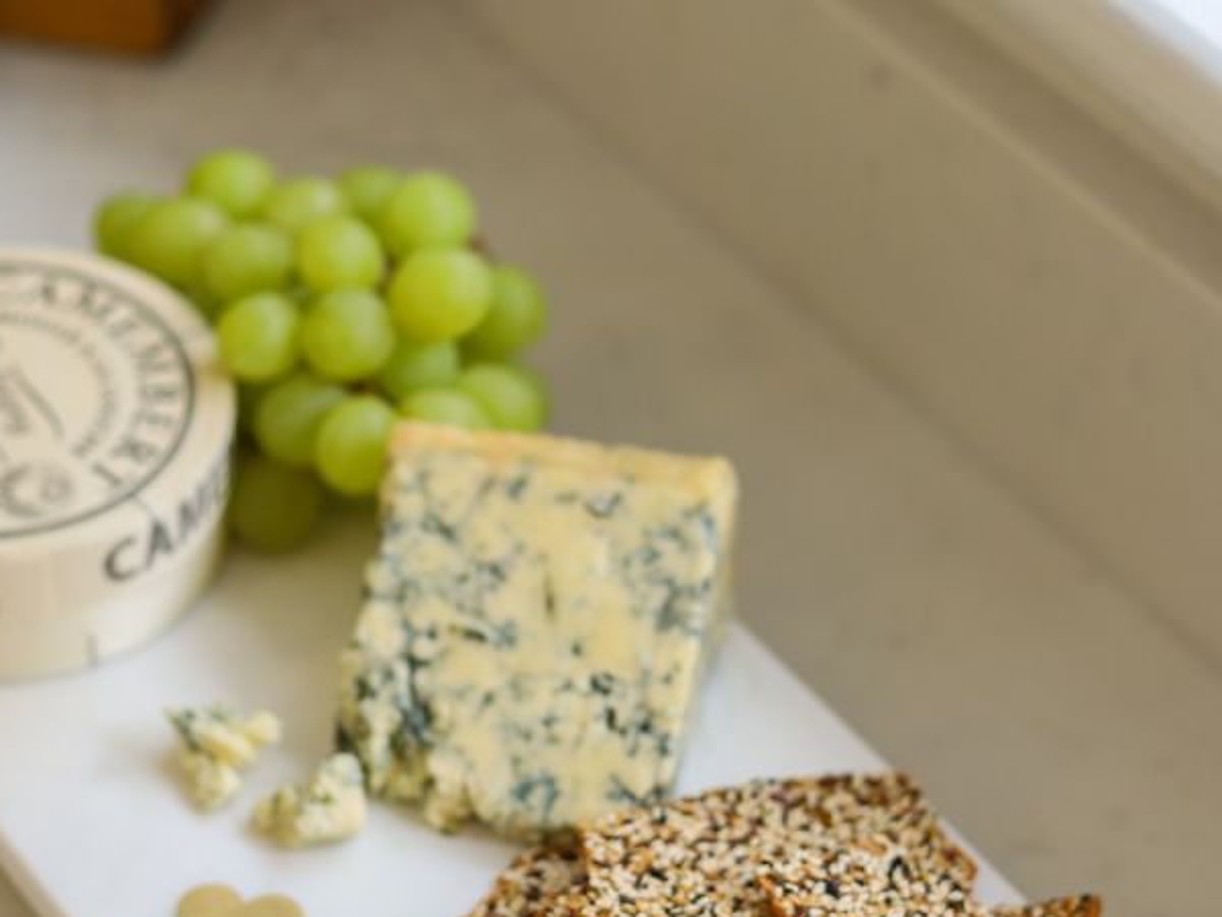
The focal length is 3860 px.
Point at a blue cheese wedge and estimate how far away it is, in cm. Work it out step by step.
Pixel: (532, 626)
Opposite edges: (426, 818), (638, 451)
Size in pixels = sqrt((638 - 426)^2 + (818 - 451)^2) = 424 px
True size: about 9.7 cm
Depth = focal length * true size / size in pixels = 3860 * 9.7 / 424 = 88.3 cm
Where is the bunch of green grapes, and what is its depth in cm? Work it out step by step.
Pixel: (337, 318)
Opposite edges: (125, 192), (536, 428)
Size in pixels = sqrt((536 - 125)^2 + (428 - 192)^2) = 474 px
True size: about 11.5 cm
Depth = focal length * true size / size in pixels = 3860 * 11.5 / 474 = 93.6 cm
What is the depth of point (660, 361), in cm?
103.8
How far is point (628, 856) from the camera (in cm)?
85.4
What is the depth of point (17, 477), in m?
0.902
